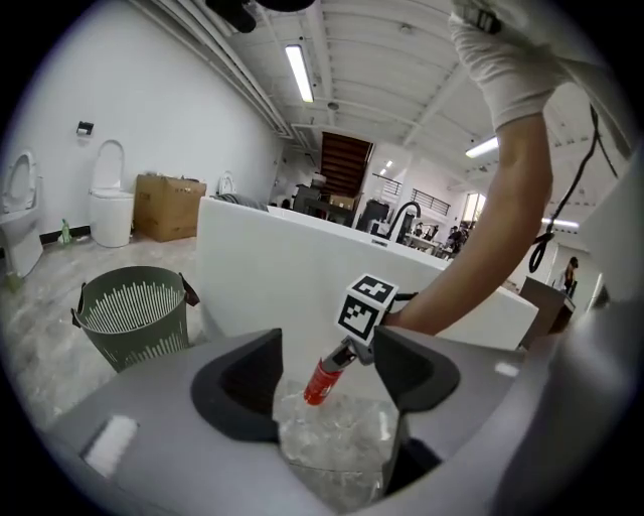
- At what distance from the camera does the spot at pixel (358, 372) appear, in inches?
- 16.3 inches.
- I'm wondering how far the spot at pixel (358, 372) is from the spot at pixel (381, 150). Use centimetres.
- 442.5 centimetres.
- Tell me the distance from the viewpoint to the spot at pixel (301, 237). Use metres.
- 0.343 metres.
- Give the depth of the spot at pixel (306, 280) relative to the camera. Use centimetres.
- 36.6 centimetres.
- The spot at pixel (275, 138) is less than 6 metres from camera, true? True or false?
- True.
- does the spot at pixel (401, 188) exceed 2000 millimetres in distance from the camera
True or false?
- True.
